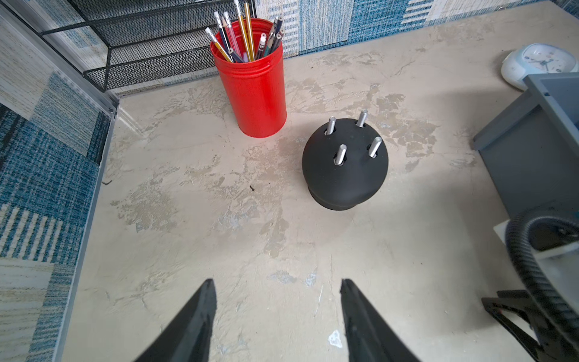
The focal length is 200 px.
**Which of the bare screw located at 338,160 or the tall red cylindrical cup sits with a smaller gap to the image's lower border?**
the bare screw

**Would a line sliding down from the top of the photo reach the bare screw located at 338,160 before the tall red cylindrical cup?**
no

